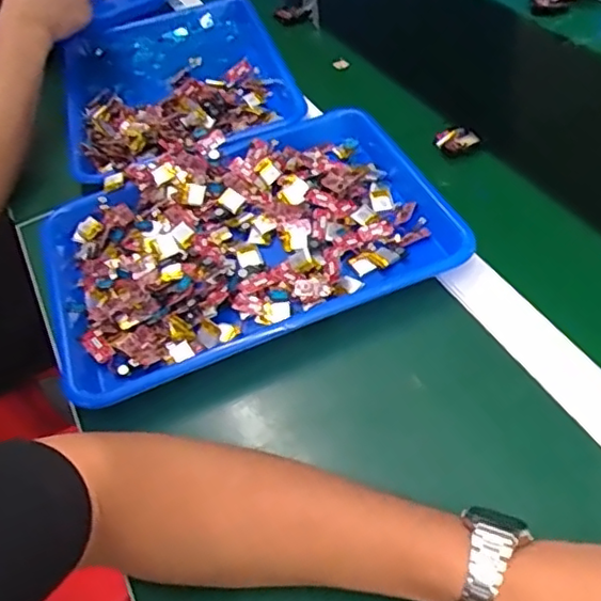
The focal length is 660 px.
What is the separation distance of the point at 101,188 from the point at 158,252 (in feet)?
0.38

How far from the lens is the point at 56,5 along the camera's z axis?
27.37 inches

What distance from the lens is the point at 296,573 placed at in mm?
360

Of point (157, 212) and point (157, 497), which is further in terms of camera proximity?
point (157, 212)

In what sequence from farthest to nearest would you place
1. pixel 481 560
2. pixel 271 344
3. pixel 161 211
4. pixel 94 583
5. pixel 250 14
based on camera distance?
pixel 250 14, pixel 94 583, pixel 161 211, pixel 271 344, pixel 481 560

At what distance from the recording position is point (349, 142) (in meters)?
0.65

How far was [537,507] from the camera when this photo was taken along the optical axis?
40.4 centimetres

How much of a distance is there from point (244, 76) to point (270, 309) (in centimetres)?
35.7

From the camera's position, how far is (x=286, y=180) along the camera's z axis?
603mm

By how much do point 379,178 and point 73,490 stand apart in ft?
1.24

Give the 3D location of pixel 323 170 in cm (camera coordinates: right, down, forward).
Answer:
(2.2, -12.1, 61.2)

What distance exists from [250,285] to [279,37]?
0.45 metres

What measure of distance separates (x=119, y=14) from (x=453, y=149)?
0.54 m

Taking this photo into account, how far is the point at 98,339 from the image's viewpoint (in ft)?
1.69

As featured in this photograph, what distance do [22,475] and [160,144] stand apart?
39.6 cm

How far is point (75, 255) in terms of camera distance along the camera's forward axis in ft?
1.94

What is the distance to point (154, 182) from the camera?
24.26 inches

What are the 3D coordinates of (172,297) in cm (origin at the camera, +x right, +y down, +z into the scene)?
(-10.3, -0.3, 53.0)

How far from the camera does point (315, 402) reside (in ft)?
1.55

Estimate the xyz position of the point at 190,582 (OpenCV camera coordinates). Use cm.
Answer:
(-6.3, 16.1, 37.9)

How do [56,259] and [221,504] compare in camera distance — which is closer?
[221,504]

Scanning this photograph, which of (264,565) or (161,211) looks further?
(161,211)

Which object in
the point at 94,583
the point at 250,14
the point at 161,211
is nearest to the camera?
the point at 161,211
